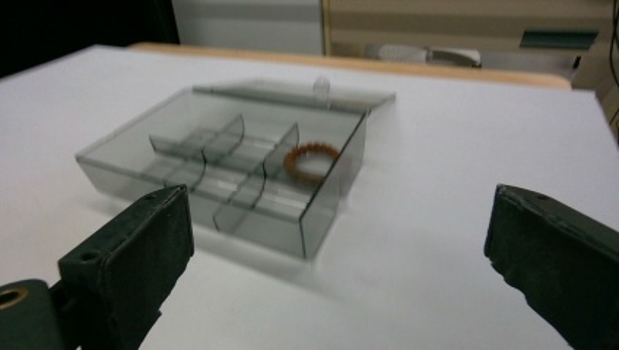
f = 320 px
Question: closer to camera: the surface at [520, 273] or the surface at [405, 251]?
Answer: Of the surface at [520, 273] and the surface at [405, 251], nearest the camera position is the surface at [520, 273].

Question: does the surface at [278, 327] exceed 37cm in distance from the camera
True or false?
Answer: False.

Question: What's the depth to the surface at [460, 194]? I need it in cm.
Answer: Measured from the camera, the surface at [460, 194] is 23.1cm away.

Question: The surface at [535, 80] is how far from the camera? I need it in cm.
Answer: The surface at [535, 80] has a depth from the camera of 41.7cm.

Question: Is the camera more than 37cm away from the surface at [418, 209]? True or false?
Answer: False.

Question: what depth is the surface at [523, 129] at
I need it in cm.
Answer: The depth at the surface at [523, 129] is 29.2cm.

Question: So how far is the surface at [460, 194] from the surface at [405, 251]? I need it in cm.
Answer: The 3D distance between the surface at [460, 194] and the surface at [405, 251] comes to 7.0cm.

